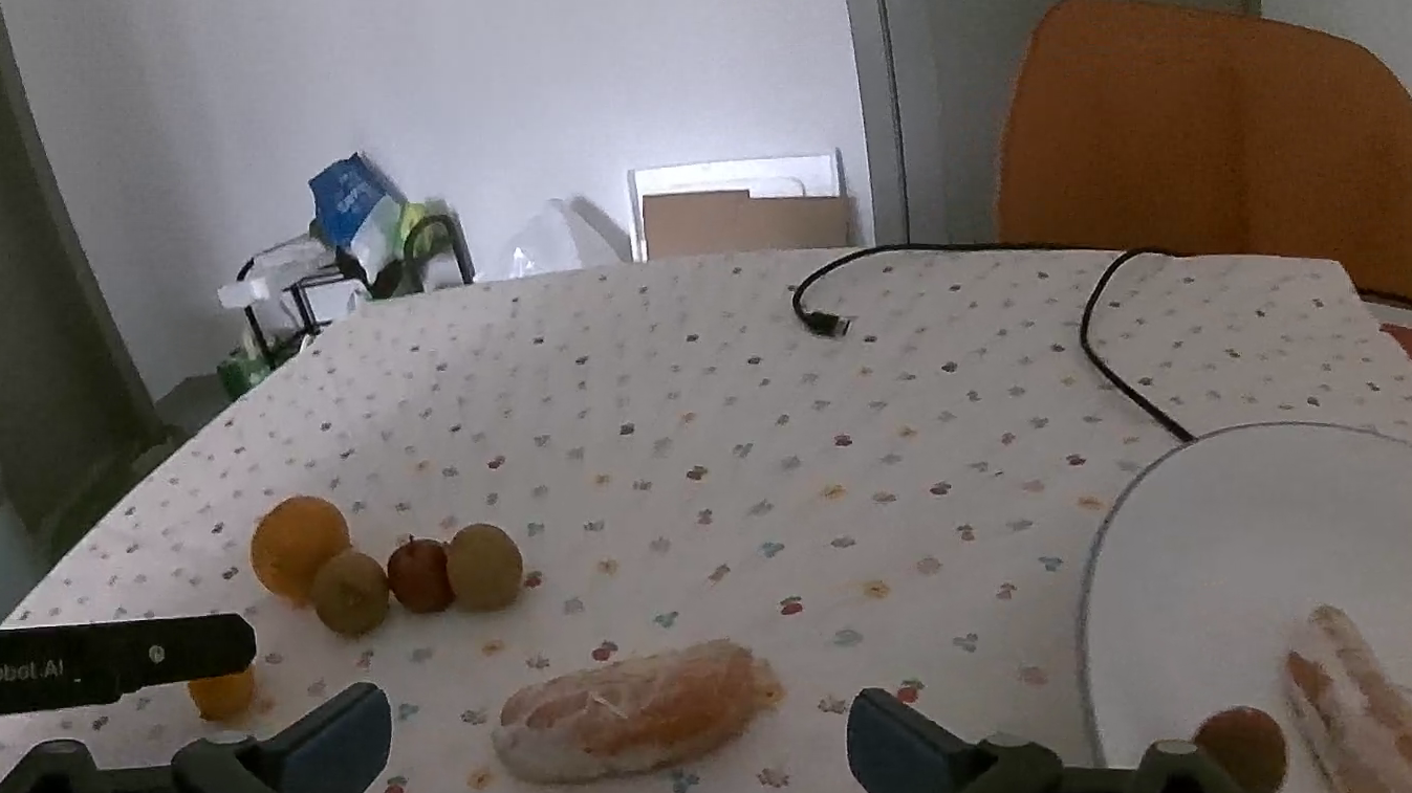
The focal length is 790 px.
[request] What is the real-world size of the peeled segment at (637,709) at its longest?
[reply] 3.0 in
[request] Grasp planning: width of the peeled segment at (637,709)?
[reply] 1.2 in
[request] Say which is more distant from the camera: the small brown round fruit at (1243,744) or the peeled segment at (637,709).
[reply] the peeled segment
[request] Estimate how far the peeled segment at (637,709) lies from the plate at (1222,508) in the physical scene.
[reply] 6.8 in
